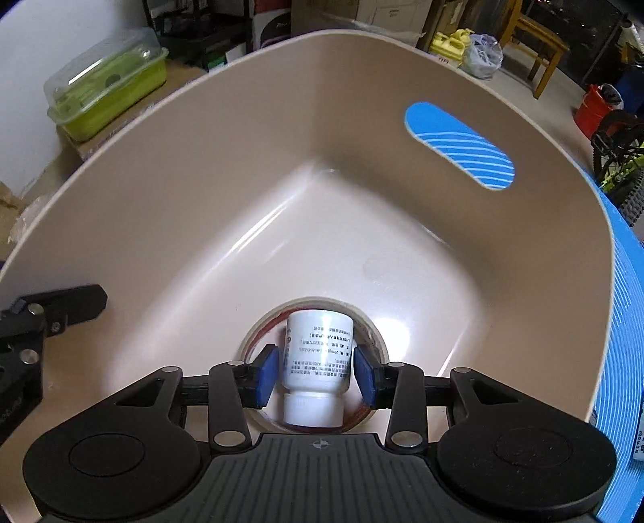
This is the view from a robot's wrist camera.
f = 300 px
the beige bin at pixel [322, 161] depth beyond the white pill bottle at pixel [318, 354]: 85 mm
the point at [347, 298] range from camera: 201 mm
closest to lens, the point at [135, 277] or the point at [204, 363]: The point at [135, 277]
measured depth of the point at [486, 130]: 144 mm
